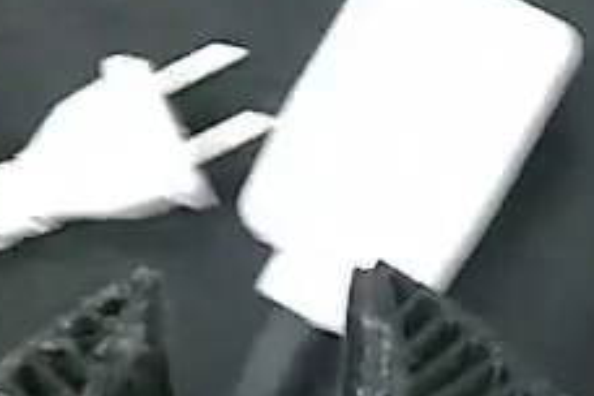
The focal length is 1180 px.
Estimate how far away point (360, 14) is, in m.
0.184
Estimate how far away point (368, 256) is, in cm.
17.7
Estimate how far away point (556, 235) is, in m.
0.191
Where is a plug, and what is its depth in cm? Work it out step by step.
Position in the image: (113, 155)
Opposite edges: (90, 85), (117, 217)
Apparent size = sqrt((117 - 90)^2 + (217 - 85)^2) = 135 px
Real size: about 2.2 cm
Depth = focal length * real size / apparent size = 1180 * 2.2 / 135 = 19.2 cm
